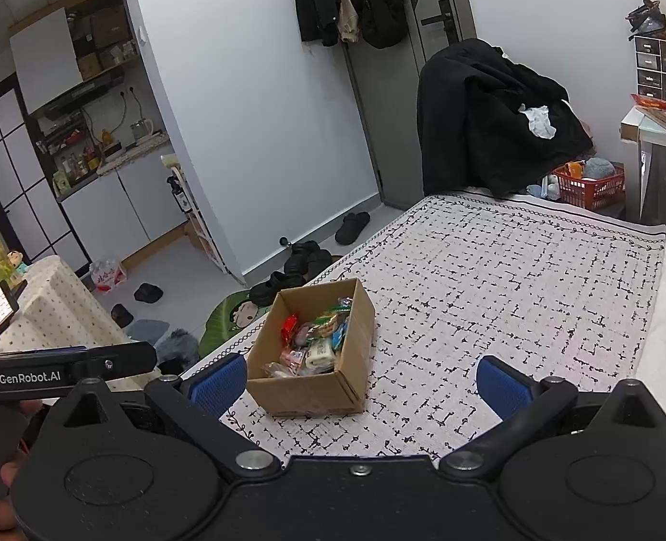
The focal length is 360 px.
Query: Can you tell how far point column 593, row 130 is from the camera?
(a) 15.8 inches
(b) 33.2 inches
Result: b
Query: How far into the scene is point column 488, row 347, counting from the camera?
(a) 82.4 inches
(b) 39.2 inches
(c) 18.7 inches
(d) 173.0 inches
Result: c
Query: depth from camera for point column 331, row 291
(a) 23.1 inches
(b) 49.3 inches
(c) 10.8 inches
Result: a
